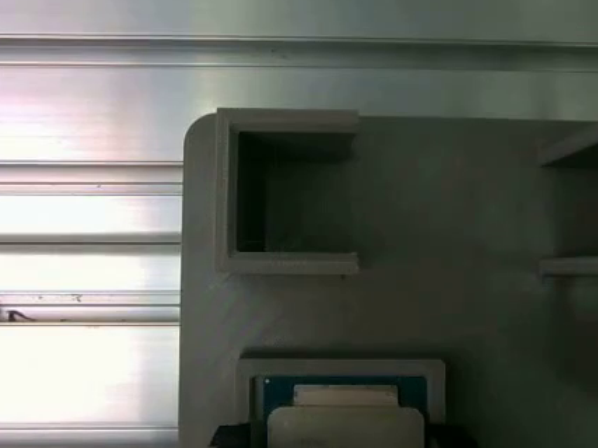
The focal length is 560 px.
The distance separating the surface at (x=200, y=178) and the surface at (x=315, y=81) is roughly 5 cm.
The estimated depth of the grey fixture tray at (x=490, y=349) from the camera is 16 cm.
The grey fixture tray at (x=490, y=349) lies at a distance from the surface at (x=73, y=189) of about 14 cm.
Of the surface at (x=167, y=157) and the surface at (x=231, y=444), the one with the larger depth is the surface at (x=167, y=157).
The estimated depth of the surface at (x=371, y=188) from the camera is 17 cm.
